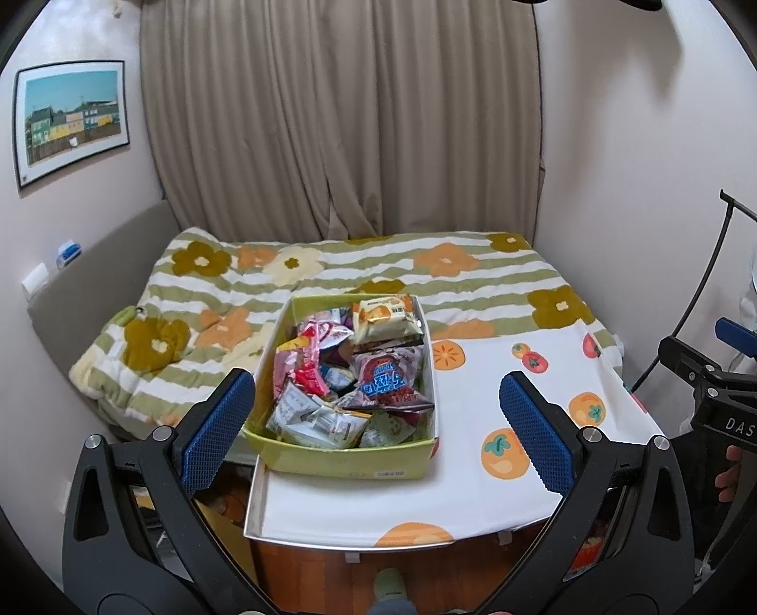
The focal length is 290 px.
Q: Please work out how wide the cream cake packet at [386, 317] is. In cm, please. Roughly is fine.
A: The cream cake packet at [386, 317]: about 11 centimeters.
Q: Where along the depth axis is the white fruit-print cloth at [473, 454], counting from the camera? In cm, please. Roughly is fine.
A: 42 centimeters from the camera.
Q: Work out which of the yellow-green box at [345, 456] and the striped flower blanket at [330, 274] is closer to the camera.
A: The yellow-green box, I think.
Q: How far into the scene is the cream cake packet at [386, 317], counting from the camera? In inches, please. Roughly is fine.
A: The depth is 20 inches.
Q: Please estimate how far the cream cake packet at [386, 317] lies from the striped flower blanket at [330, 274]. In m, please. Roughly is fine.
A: About 0.89 meters, straight-line.
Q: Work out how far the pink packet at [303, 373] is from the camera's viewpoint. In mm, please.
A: 389 millimeters or so.
